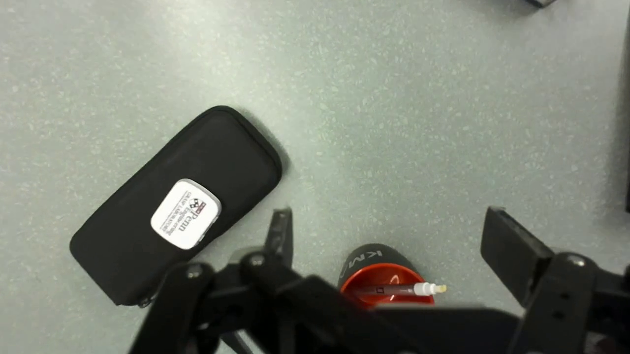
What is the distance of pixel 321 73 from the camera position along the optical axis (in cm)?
38.7

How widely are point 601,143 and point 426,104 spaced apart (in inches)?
7.43

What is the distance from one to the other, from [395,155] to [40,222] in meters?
0.419

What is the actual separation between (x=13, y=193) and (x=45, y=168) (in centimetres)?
5.1

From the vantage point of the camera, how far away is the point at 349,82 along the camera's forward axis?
38.7 cm

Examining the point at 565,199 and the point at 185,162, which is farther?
the point at 565,199

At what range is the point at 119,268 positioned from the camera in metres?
0.367

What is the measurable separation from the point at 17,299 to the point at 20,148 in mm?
185

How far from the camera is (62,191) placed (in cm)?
41.8

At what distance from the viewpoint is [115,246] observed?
0.364 m

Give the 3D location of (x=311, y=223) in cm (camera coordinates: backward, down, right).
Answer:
(-40.9, 5.1, -0.6)

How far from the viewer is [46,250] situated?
429 mm

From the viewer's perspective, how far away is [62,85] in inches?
15.83

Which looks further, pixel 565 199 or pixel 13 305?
pixel 13 305

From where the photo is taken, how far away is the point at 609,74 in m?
0.373

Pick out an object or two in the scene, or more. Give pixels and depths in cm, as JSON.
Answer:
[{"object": "pen", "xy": [401, 290], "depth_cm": 32.7}]

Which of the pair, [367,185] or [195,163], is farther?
[367,185]

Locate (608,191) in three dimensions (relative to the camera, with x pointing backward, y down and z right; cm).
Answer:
(-38.9, 1.5, 31.3)
